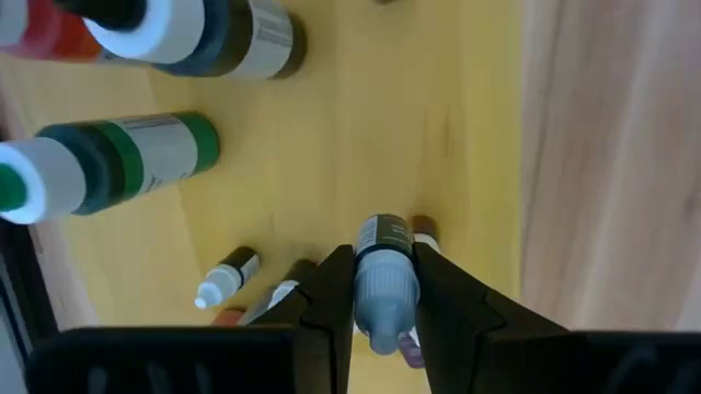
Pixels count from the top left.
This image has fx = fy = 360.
Q: What's the distance to the taller green-labelled bottle at [121, 164] from the camera position? In m, please. Answer in a sentence.
A: From the lens, the taller green-labelled bottle at [121, 164] is about 0.136 m away.
Q: The pale blue cap at [381, 287]: less than 0.04 m from camera?
A: No
Q: The dark-labelled bottle at [208, 32] or pixel [535, 235]: which one is nearer the camera? Answer in a sentence.
A: Weighing the dark-labelled bottle at [208, 32] against pixel [535, 235] for camera distance, the nearer is the dark-labelled bottle at [208, 32].
Q: In this image, is pixel [246, 293] over 0.097 m away from the camera?
A: Yes
Q: Using depth, how far is the taller green-labelled bottle at [121, 164] from the pale blue cap at [381, 287]? In m, please. Answer in a sentence.
A: A string stretched from the taller green-labelled bottle at [121, 164] to the pale blue cap at [381, 287] would measure 0.116 m.
Q: depth of pixel [467, 337]
In m, please. Answer in a sentence.
A: From the viewpoint of this photo, pixel [467, 337] is 0.065 m away.
